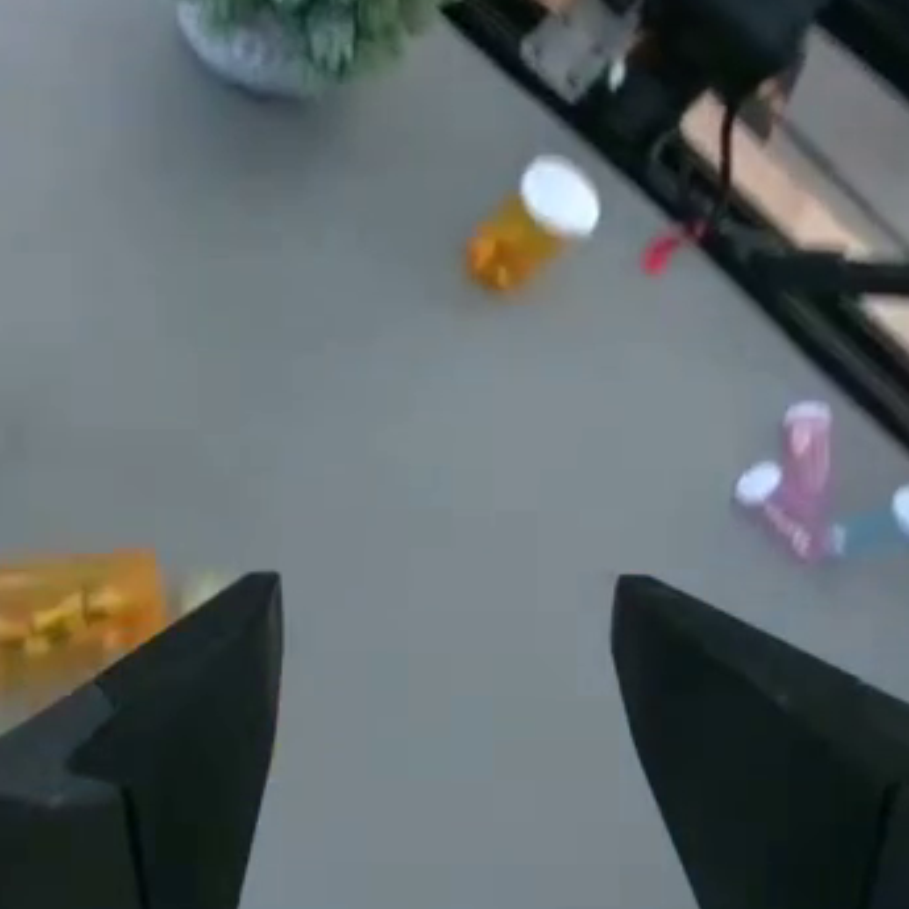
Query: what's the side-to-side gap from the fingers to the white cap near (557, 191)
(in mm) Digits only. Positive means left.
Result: -83
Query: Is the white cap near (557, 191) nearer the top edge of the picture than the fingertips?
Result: yes
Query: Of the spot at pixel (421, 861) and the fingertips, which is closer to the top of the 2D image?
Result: the fingertips
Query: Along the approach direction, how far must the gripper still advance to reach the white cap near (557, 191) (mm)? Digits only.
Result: 363
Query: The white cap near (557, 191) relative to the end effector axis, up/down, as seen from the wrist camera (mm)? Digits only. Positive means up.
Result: 36
